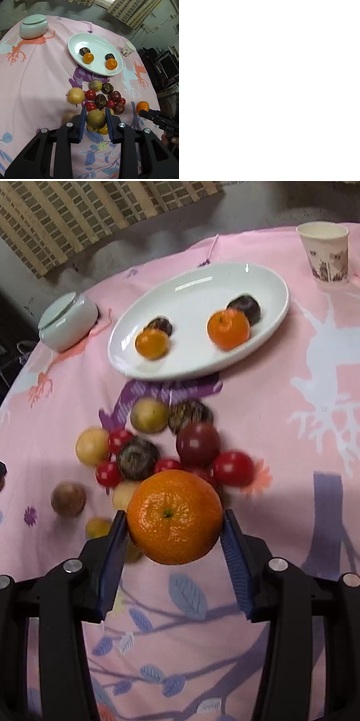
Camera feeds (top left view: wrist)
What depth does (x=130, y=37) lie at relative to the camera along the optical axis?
97.7cm

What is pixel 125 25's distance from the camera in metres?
0.804

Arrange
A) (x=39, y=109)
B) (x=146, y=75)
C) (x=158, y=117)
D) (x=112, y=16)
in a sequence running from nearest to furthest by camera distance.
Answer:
(x=158, y=117) < (x=39, y=109) < (x=146, y=75) < (x=112, y=16)

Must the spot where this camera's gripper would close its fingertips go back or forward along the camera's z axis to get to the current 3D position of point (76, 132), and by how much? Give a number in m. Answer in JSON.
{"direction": "back", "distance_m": 0.060}

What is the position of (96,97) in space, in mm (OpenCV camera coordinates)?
(19, 23, 239)

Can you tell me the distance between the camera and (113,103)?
251 millimetres

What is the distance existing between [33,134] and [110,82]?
1.000ft

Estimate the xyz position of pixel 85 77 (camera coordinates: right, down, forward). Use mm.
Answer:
(-15, -41, 282)

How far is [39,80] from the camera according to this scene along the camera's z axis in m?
0.211

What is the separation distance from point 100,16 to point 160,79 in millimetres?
1149

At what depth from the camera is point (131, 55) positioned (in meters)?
0.493

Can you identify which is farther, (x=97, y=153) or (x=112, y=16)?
(x=112, y=16)

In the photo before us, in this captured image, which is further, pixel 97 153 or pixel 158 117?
pixel 97 153

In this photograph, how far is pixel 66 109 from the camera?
0.707ft

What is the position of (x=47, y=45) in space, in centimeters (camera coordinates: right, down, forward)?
(-16.4, -16.6, 26.3)

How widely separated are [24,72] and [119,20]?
1134 millimetres

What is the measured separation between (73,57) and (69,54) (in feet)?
0.165

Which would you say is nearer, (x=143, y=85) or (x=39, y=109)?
(x=39, y=109)

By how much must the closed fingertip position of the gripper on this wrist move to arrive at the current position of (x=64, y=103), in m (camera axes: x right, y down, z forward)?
(-0.076, 0.006, 0.088)

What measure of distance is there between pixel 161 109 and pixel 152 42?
3.783 feet

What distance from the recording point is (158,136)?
31.4cm

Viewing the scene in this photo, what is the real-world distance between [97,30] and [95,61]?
0.303 m

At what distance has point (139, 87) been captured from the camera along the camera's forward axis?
0.379 m

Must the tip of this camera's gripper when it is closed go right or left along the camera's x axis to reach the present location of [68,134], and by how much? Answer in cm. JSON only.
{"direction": "left", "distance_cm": 2.8}

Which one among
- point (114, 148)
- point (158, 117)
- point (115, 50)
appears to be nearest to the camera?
point (158, 117)

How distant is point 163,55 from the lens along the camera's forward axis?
3.326 ft

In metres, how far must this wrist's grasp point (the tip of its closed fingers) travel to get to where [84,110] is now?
0.027
